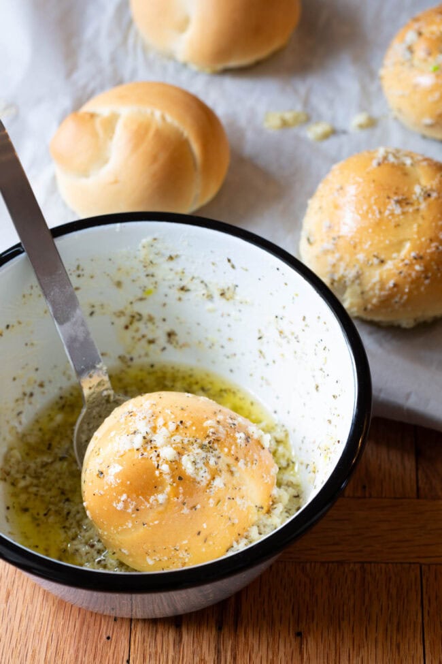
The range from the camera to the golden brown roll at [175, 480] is 39.3 centimeters.
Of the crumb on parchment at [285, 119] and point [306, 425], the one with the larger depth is the crumb on parchment at [285, 119].
